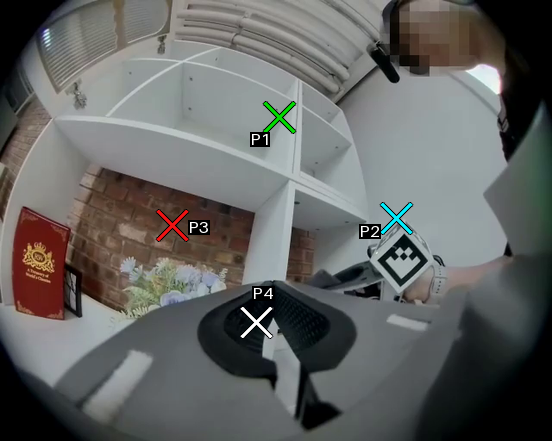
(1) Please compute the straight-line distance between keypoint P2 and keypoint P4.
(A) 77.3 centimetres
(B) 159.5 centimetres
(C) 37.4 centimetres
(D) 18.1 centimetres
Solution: A
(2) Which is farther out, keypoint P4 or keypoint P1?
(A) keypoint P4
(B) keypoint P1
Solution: B
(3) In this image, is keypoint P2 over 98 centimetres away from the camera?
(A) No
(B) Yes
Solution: A
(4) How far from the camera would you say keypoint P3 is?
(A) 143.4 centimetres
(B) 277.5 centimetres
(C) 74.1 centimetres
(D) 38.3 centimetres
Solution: D
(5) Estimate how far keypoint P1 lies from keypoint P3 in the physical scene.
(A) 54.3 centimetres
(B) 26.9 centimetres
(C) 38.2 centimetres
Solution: A
